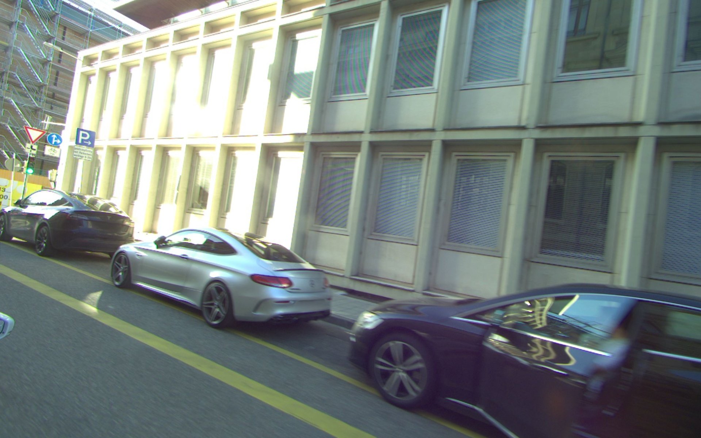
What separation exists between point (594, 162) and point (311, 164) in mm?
6932

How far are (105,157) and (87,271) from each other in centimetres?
1073

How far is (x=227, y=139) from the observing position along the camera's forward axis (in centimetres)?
1228

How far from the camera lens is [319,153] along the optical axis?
10.6m

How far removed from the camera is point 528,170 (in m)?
7.42

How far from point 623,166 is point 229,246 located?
737 centimetres

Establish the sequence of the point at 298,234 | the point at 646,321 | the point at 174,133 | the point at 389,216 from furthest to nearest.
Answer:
1. the point at 174,133
2. the point at 298,234
3. the point at 389,216
4. the point at 646,321

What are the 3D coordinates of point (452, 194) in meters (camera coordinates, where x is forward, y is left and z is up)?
(8.52, -2.37, 0.78)

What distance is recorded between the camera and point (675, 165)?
258 inches

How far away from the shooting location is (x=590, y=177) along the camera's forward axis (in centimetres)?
879

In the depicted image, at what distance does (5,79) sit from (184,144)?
29.7m

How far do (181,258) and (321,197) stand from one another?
5262 mm

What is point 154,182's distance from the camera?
571 inches

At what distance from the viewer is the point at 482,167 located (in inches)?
327

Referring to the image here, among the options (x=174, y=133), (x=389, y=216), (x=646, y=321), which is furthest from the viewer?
(x=174, y=133)

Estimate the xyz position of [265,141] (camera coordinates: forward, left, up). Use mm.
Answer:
(11321, 2708, 2649)

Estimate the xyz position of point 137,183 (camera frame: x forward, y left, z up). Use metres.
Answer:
(15.53, 9.27, 1.91)

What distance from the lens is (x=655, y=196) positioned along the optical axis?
260 inches

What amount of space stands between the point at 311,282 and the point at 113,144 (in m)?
15.3

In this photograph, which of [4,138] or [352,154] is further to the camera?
[4,138]

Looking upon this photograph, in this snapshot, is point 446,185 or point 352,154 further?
point 352,154

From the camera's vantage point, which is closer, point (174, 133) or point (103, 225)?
point (103, 225)

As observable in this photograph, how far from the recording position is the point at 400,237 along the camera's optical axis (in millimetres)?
9078
